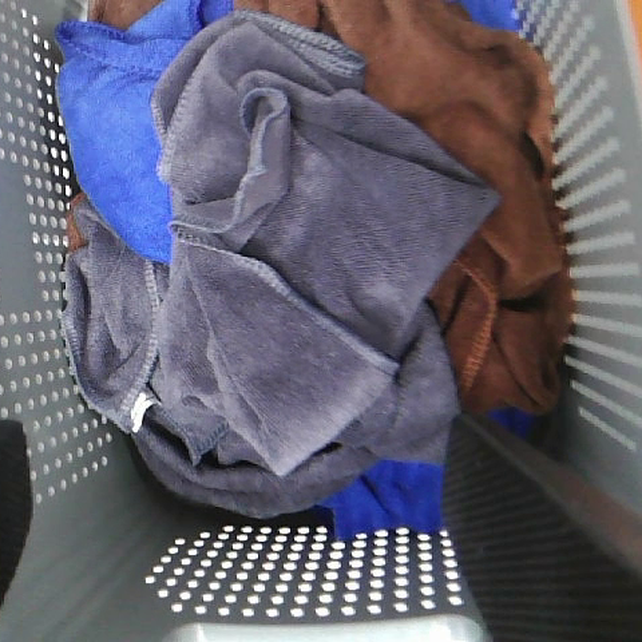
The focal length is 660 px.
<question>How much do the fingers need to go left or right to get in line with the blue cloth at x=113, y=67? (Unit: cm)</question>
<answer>left 5.8</answer>
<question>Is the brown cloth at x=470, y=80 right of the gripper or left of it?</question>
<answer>right</answer>
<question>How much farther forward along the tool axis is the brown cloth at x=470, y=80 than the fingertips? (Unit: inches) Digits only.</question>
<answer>7.3</answer>
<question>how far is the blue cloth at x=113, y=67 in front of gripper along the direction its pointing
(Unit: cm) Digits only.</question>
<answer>25.3</answer>
